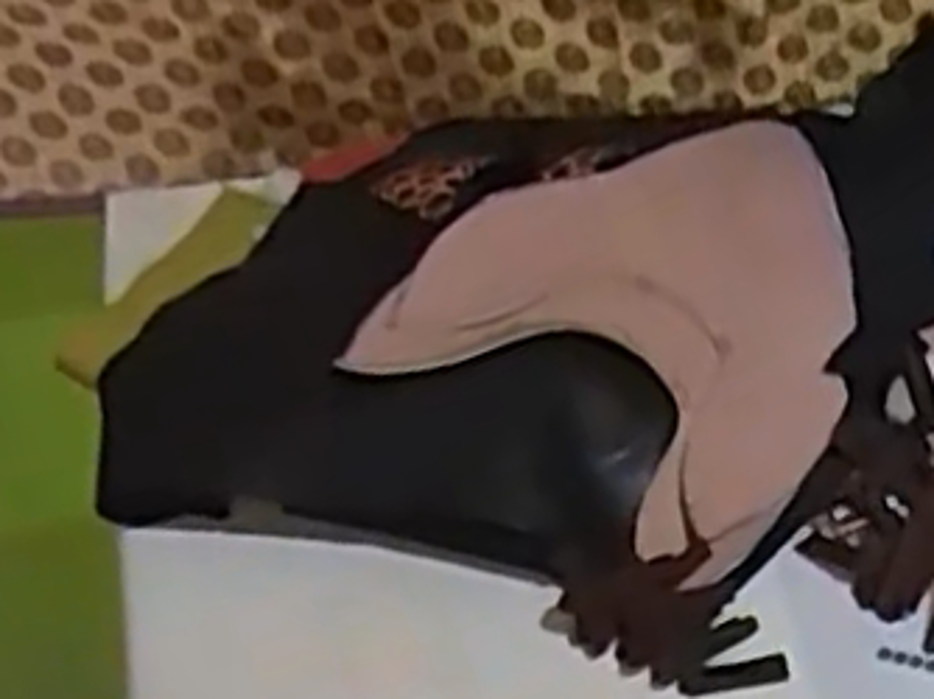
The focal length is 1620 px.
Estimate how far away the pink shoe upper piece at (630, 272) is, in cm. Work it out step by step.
Opposite edges: (433, 238), (808, 475)
Real size ≈ 16.9 cm
Apparent size = sqrt((808 - 433)^2 + (475 - 238)^2) = 444 px
Depth = focal length * real size / apparent size = 1620 * 16.9 / 444 = 61.7 cm
